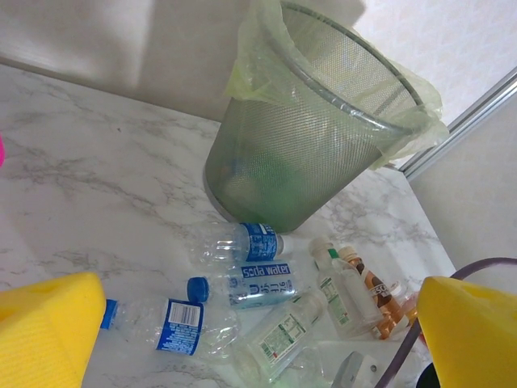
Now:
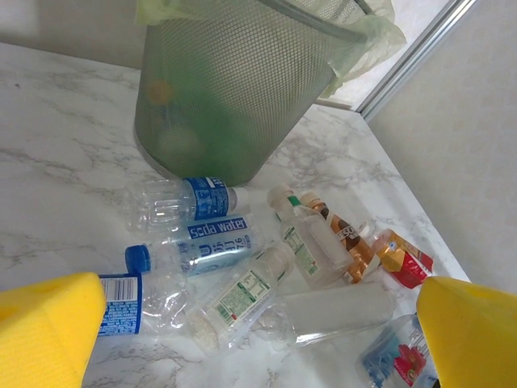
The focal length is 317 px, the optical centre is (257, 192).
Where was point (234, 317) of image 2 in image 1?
[275, 355]
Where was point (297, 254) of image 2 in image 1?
[331, 303]
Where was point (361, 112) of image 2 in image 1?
[404, 171]
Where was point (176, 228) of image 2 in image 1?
[232, 267]
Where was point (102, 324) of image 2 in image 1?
[167, 339]
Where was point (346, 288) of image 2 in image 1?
[373, 343]
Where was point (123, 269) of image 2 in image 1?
[184, 295]
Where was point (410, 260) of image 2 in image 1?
hidden
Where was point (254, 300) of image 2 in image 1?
[292, 341]
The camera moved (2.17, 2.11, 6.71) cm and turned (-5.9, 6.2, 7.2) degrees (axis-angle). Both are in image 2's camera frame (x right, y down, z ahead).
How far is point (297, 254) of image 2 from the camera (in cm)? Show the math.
Match in image 1: (331, 303)
Lens distortion: small
Without the rotation = (331, 303) rotated by (5.9, -6.2, -7.2) degrees = (305, 258)
Parallax in x = 305 - 297 = 8 px, too small to triangulate
Estimated depth: about 44.9 cm
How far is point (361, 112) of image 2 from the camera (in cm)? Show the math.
Match in image 1: (404, 171)
Lens distortion: small
Without the rotation = (404, 171) rotated by (5.9, -6.2, -7.2) degrees = (360, 124)
Parallax in y = 124 - 112 = 12 px
Pixels from centre = 124 - 192 = -68 px
Depth = (focal length * move down - pixels from centre * move ahead) / parallax = (317 * 2.11 - (-68) * 6.71) / 12 = (668.87 - (-456.28)) / 12 = 1125.15 / 12 = 93.8 cm
